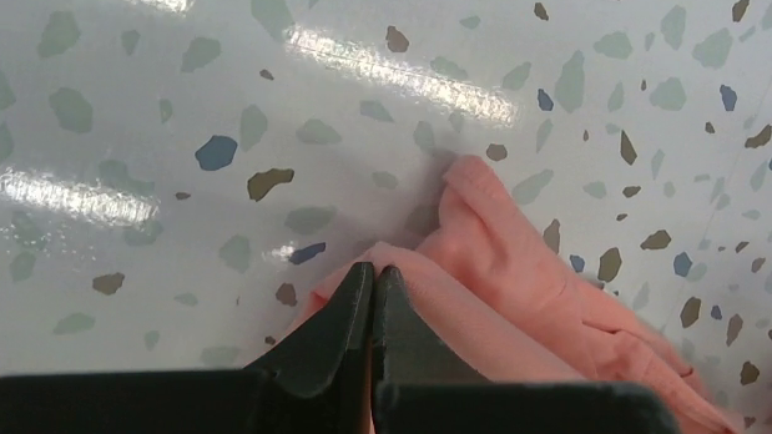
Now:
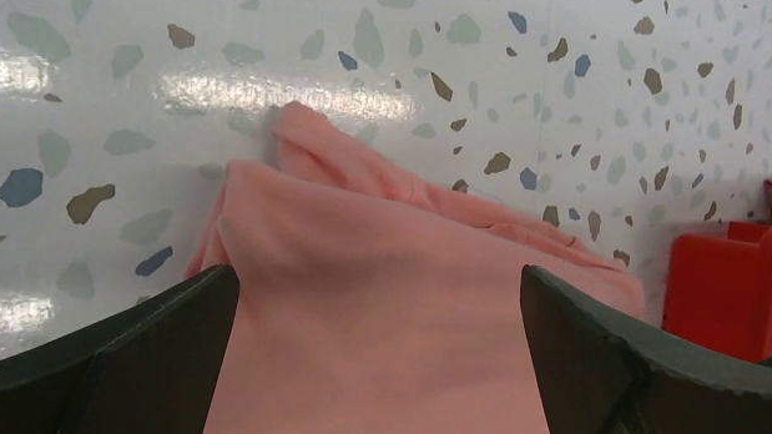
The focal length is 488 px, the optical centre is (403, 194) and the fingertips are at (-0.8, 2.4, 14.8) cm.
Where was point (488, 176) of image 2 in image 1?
[642, 251]
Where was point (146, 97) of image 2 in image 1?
[347, 93]
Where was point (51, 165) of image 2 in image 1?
[247, 138]
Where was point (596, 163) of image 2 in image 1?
[758, 266]
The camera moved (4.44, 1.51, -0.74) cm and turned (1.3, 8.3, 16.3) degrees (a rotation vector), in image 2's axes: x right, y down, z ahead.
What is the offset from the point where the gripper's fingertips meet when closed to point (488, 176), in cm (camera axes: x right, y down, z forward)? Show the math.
Same point in image 1: (642, 251)
Lens distortion: small
Without the rotation = (642, 251) rotated by (-1.3, -8.3, -16.3) degrees = (568, 203)
Shift in x = 568 - 488 = 80 px
Pixels from centre = 568 - 403 = 165 px
Depth = (focal length * move right - pixels from centre * move ahead) / shift = (488 * 4.44 - 165 * (-0.74)) / 80 = (2166.72 - (-122.1)) / 80 = 2288.82 / 80 = 28.6 cm
Right of the camera = (x - centre x) * depth / focal length = (488 - 403) * 28.6 / 488 = 5.0 cm
Down from the camera = (y - centre y) * depth / focal length = (176 - 194) * 28.6 / 488 = -1.1 cm
From the fingertips = (right, down, depth) - fingertips = (5.0, -1.1, 28.6) - (-0.8, 2.4, 14.8) = (5.8, -3.5, 13.8) cm
Is that point where the fingertips would close? no
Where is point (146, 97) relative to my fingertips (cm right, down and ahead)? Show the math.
Same point in image 1: (347, 93)
Lens distortion: small
Without the rotation = (347, 93) rotated by (-1.3, -8.3, -16.3) degrees = (249, 132)
Shift in x = 249 - 146 = 103 px
Pixels from centre = 249 - 403 = -154 px
Depth = (focal length * move right - pixels from centre * move ahead) / shift = (488 * 4.44 - (-154) * (-0.74)) / 103 = (2166.72 - 113.96) / 103 = 2052.76 / 103 = 19.9 cm
Right of the camera = (x - centre x) * depth / focal length = (146 - 403) * 19.9 / 488 = -10.5 cm
Down from the camera = (y - centre y) * depth / focal length = (97 - 194) * 19.9 / 488 = -4.0 cm
From the fingertips = (right, down, depth) - fingertips = (-10.5, -4.0, 19.9) - (-0.8, 2.4, 14.8) = (-9.7, -6.4, 5.1) cm
Is that point where the fingertips would close? no
